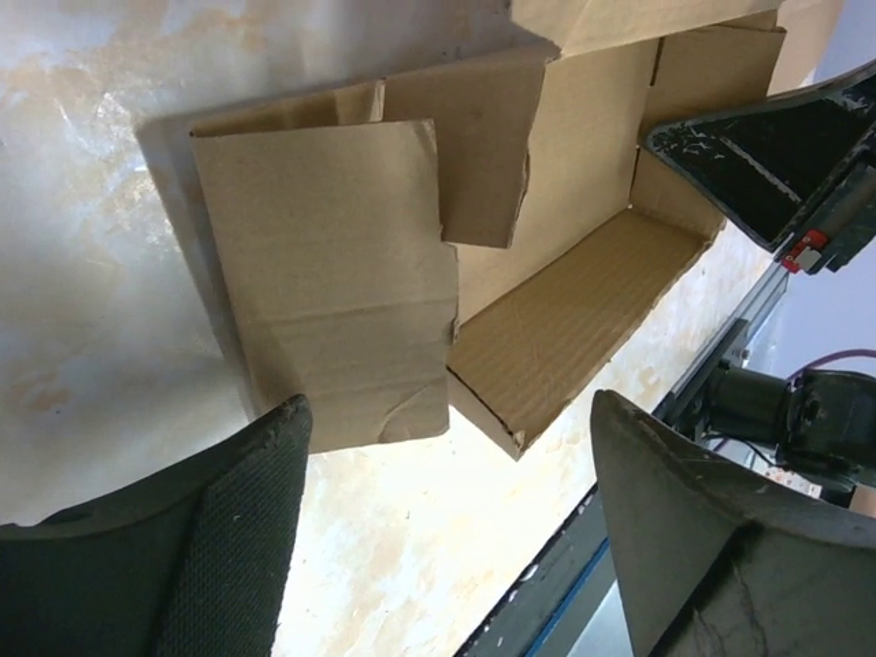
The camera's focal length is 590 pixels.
From the tips of the fingers, how far is it to the cardboard at x=337, y=260? About 4.7 centimeters
Which direction, left or right, aligns the end effector with the box at x=579, y=226? Right
Along the line the hand is pointing, how far ahead of the fingertips does the box at x=579, y=226 lie? About 12.5 centimeters
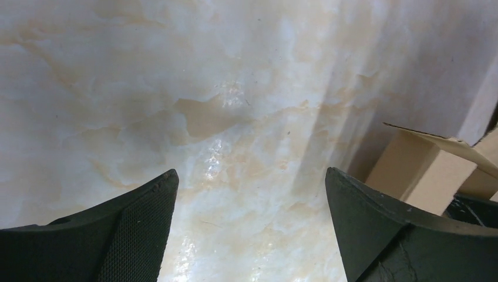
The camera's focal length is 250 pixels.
From the tips of the fingers, how far is it to the box at x=429, y=167? About 12.7 centimeters
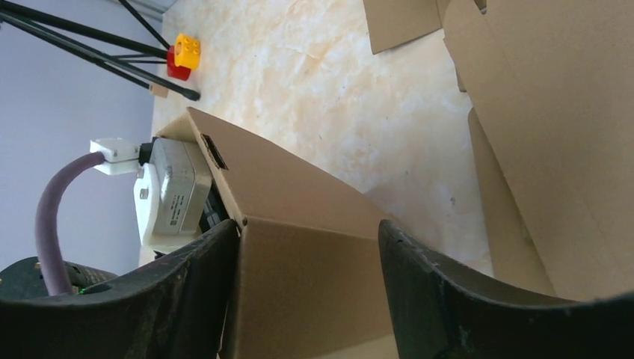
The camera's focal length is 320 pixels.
From the tips of the fingers, how far is it to the cardboard at x=309, y=312? About 3.8 centimeters
